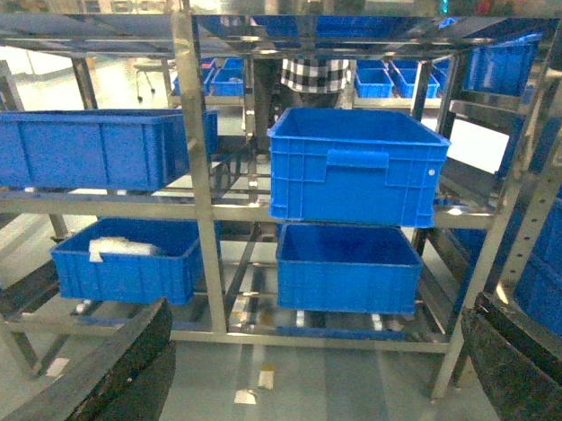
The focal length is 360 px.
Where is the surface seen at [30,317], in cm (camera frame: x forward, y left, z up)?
(107.8, 74.0, -31.6)

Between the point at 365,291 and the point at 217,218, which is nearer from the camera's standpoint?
the point at 217,218

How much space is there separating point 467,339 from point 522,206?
0.849m

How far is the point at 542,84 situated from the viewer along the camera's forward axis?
644 millimetres

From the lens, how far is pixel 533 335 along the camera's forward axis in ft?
0.252

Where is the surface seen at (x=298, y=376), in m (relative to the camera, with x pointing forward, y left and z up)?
(1.195, -0.058, -0.556)

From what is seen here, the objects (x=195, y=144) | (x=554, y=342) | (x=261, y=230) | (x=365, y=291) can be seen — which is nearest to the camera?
(x=554, y=342)

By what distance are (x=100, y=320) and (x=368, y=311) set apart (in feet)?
2.615

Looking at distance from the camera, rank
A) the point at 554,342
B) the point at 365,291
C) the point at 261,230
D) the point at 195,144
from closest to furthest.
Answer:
the point at 554,342, the point at 195,144, the point at 365,291, the point at 261,230

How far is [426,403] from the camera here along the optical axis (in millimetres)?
1098

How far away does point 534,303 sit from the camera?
92.7cm

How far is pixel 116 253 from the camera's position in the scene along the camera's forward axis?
3.527ft

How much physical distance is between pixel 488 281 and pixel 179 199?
0.817 meters

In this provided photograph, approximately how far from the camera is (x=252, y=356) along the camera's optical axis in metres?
1.269

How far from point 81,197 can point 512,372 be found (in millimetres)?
937

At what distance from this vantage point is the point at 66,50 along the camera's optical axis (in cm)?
119.3

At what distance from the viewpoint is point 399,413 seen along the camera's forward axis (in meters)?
1.072

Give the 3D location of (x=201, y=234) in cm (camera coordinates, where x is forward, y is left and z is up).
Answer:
(85.1, 18.5, -5.7)

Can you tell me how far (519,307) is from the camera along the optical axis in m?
0.994

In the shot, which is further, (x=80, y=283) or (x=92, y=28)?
(x=80, y=283)

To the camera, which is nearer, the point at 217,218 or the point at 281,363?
the point at 217,218

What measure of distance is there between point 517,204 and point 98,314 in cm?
130.7

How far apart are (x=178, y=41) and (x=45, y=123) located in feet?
1.323
